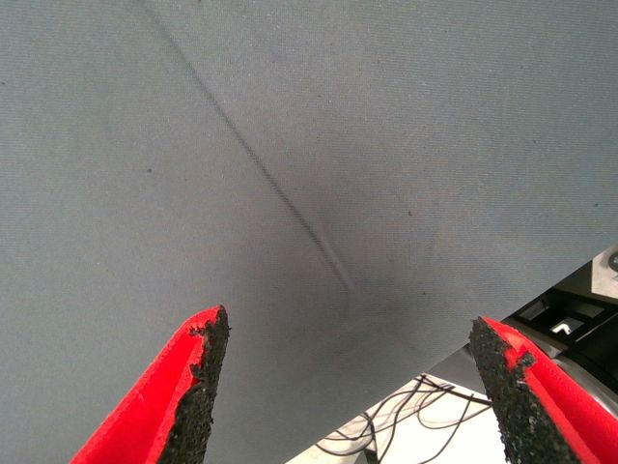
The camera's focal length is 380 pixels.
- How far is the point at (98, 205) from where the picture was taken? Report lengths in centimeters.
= 17.7
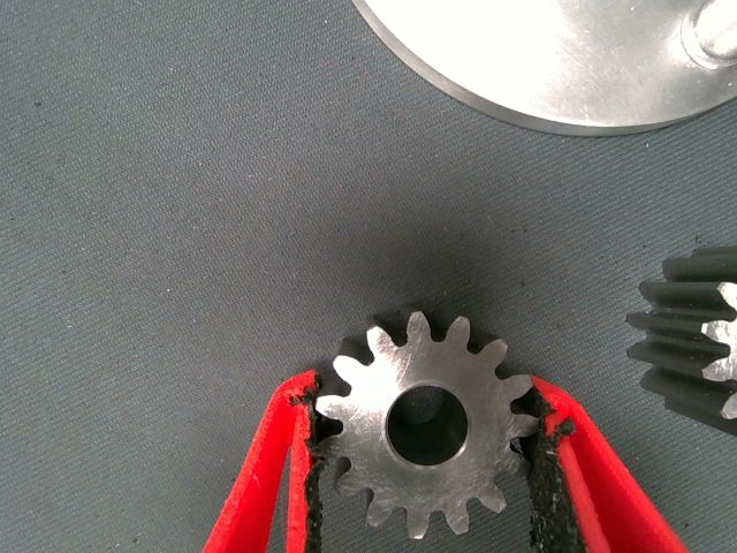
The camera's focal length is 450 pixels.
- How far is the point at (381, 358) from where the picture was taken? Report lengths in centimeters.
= 8.3
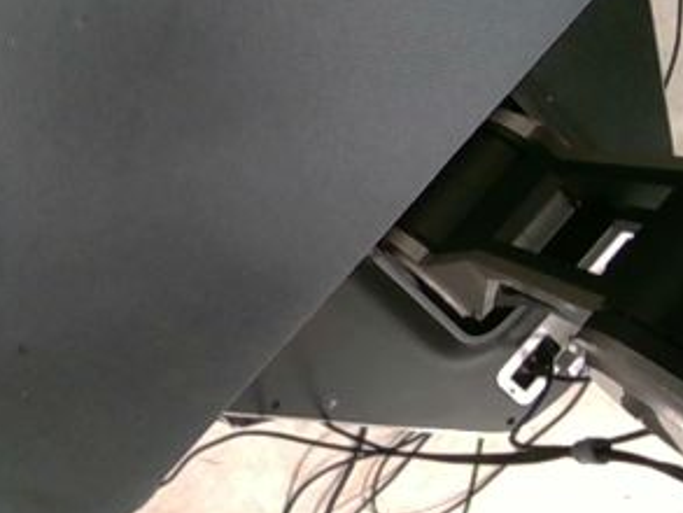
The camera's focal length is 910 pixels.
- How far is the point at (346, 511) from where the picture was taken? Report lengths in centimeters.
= 136.2
